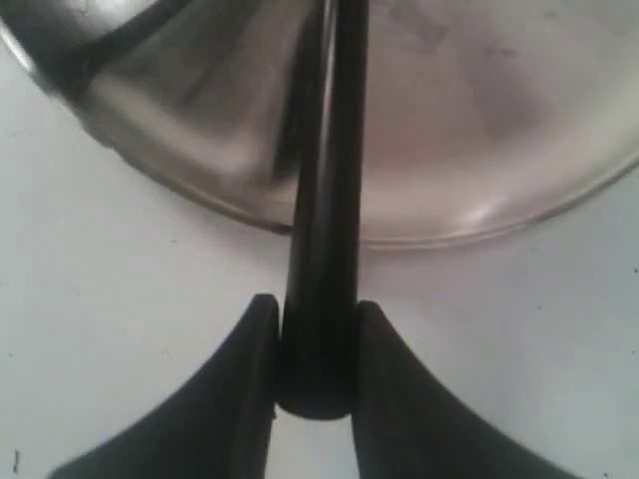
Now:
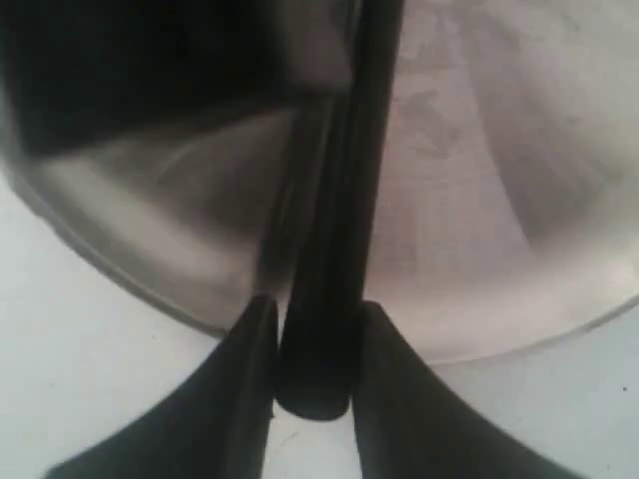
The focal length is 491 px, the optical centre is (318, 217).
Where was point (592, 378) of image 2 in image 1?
[592, 267]
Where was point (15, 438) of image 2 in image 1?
[44, 352]
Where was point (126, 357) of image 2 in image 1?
[150, 266]
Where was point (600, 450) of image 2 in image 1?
[610, 339]
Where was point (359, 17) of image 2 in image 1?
out of view
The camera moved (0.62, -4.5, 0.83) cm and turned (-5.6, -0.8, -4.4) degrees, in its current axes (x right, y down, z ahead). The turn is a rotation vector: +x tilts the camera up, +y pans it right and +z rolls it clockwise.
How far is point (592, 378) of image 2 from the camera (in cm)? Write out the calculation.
Match in image 1: (592, 267)
Lens distortion: small
Without the rotation = (592, 267) rotated by (5.6, 0.8, 4.4) degrees = (596, 240)
Shift in y = 240 - 378 = -138 px
Pixels from centre = 240 - 217 = 23 px
Depth = (focal length × move down - pixels from centre × move ahead) / shift = (491 × (-4.5) - 23 × 0.83) / (-138) = (-2209.5 - 19.09) / (-138) = -2228.59 / (-138) = 16.1 cm
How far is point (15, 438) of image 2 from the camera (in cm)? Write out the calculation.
Match in image 1: (44, 352)
Lens distortion: small
Without the rotation = (44, 352) rotated by (5.6, 0.8, 4.4) degrees = (51, 280)
Shift in y = 280 - 438 = -158 px
Pixels from centre = 280 - 217 = 63 px
Depth = (focal length × move down - pixels from centre × move ahead) / shift = (491 × (-4.5) - 63 × 0.83) / (-158) = (-2209.5 - 52.29) / (-158) = -2261.79 / (-158) = 14.3 cm
